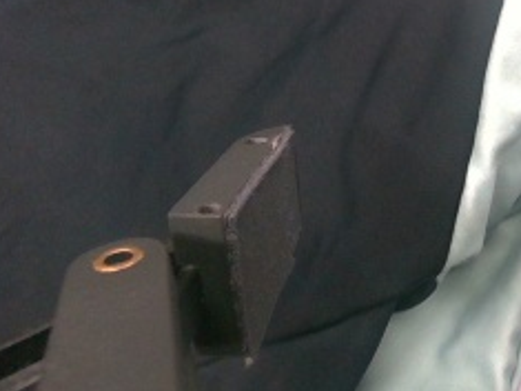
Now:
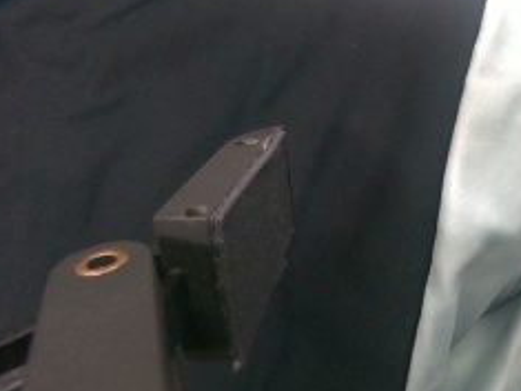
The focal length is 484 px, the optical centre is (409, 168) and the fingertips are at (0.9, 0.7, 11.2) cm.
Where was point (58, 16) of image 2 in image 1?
out of view
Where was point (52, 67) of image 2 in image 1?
[139, 2]
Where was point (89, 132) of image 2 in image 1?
[170, 58]
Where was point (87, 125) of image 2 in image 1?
[167, 53]
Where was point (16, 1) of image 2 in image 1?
out of view
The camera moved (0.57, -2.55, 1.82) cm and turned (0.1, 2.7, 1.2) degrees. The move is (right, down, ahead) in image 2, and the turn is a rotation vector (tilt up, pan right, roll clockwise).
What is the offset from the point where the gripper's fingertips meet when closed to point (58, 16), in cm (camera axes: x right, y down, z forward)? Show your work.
Same point in image 1: out of view, so can't triangulate
Estimated depth ≈ 19.0 cm
Right of the camera = (x - centre x) * depth / focal length = (58 - 409) * 19.0 / 484 = -13.8 cm
Down from the camera = (y - centre y) * depth / focal length = (16 - 168) * 19.0 / 484 = -6.0 cm
Offset = (right, down, depth) - fingertips = (-13.8, -6.0, 19.0) - (0.9, 0.7, 11.2) = (-14.7, -6.7, 7.8) cm
Is that point where the fingertips would close? no
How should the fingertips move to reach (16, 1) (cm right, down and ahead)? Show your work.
Same point in image 1: out of view, so can't triangulate
Estimated depth ≈ 19.6 cm
Right of the camera ≈ -16.1 cm
Down from the camera ≈ -6.8 cm
Offset = (right, down, depth) - fingertips = (-16.1, -6.8, 19.6) - (0.9, 0.7, 11.2) = (-17.0, -7.5, 8.4) cm
Is that point where the fingertips would close? no
